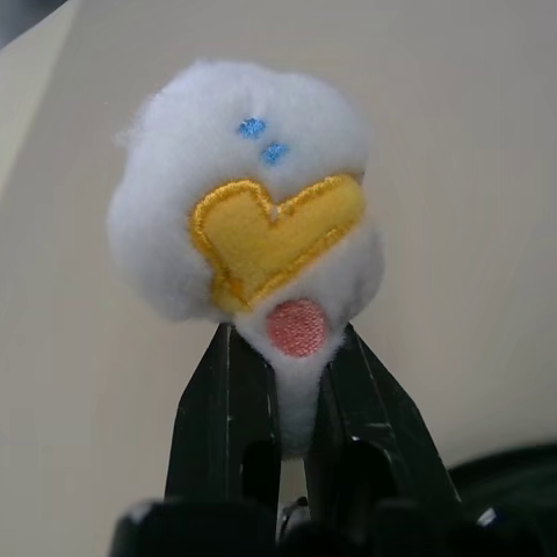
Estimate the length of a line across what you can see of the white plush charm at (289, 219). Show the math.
True size ≈ 4.4 cm
Endpoints: (178, 319), (367, 150)
Size in the image = √((367 − 178)² + (319 − 150)²) = 254 px
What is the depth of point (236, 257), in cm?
7.2
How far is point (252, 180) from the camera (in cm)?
7.2
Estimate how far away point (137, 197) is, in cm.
7.5
